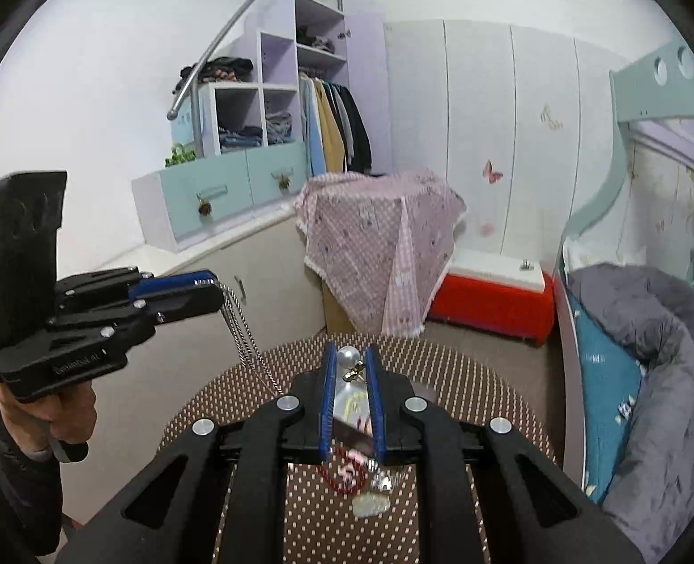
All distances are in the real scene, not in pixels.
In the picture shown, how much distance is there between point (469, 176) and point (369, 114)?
0.697m

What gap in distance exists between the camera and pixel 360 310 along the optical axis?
124.3 cm

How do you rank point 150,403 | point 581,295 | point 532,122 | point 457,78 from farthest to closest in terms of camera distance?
point 457,78 > point 532,122 > point 581,295 > point 150,403

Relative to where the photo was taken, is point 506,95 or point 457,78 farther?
point 457,78

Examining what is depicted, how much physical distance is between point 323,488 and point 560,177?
1.698 meters

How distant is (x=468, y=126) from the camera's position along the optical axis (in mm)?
1271

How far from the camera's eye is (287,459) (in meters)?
0.063

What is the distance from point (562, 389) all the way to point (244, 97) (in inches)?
80.17

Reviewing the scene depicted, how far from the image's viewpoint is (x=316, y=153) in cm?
122.2

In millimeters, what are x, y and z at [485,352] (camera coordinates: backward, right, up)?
(-1335, 751, -385)

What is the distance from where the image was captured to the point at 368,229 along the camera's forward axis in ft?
3.537

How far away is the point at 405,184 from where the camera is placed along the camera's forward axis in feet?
4.027

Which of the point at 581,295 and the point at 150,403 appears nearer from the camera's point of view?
the point at 150,403

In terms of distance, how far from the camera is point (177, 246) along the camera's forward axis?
812mm

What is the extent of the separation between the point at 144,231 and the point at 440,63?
1.764m

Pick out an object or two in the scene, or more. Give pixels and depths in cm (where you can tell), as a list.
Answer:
- desk (462, 381): 39.1 cm
- pearl earring (349, 358): 12.9 cm
- pale jade pendant (370, 506): 23.1 cm
- bracelet (346, 477)
- metal tin (350, 421)
- chain (245, 336)

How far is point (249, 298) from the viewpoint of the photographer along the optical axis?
101.4 cm

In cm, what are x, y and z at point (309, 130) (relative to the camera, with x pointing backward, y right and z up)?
(-118.3, -18.0, 73.2)
